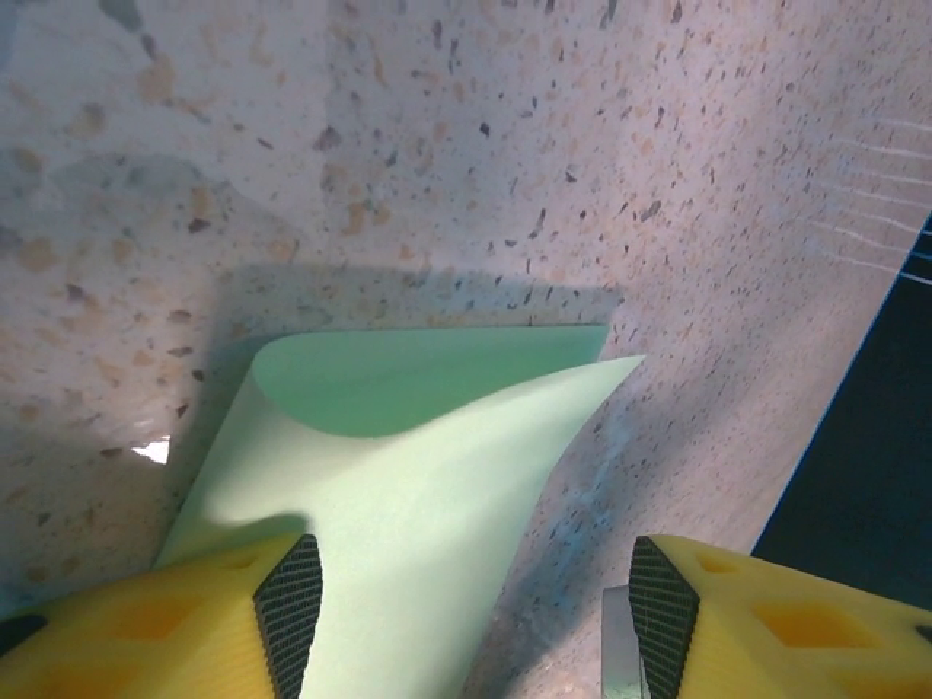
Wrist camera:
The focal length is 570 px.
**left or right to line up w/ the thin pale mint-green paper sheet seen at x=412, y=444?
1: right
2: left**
2: left

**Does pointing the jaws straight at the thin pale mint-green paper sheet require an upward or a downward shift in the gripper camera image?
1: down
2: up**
2: up

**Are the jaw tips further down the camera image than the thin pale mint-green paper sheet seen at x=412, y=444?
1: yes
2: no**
1: yes

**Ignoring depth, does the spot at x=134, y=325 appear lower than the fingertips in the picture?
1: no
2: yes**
1: no

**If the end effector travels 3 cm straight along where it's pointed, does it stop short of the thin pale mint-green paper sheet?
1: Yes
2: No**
2: No

